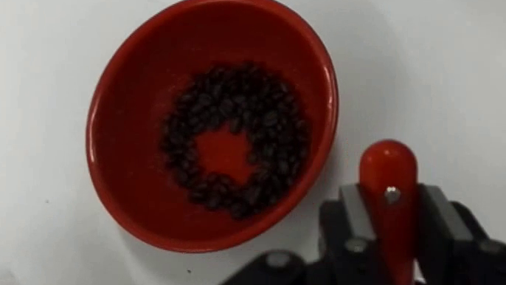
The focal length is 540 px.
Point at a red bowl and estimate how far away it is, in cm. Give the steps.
Position in the image: (225, 27)
Edges: (129, 231), (293, 12)
Size in pixels = √((293 - 129)² + (231 - 12)²) = 274 px
True size ≈ 15.7 cm
Distance from the camera = focal length · true size / size in pixels = 540 · 15.7 / 274 = 30.9 cm
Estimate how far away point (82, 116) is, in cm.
42.0
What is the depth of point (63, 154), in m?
0.42
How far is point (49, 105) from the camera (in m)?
0.43
